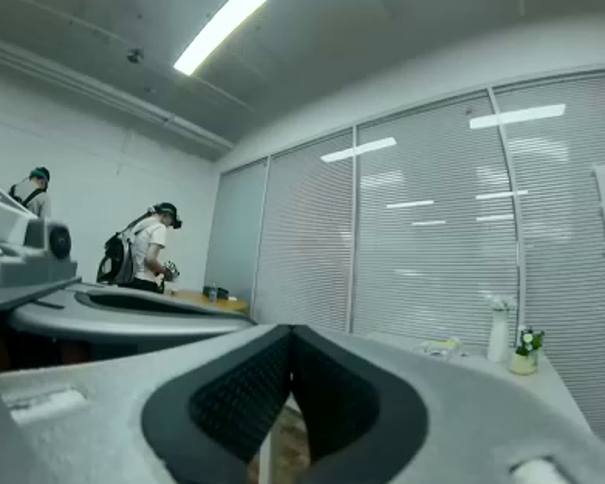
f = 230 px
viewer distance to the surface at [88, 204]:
2126 millimetres
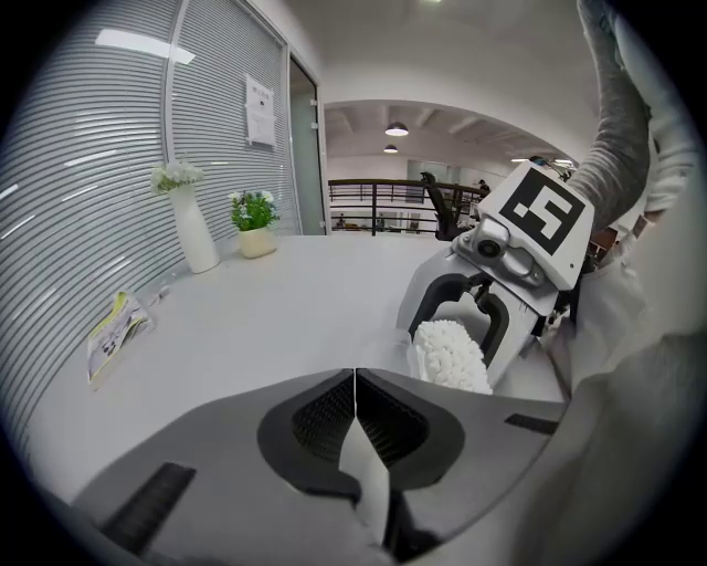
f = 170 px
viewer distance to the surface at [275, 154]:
1056 millimetres
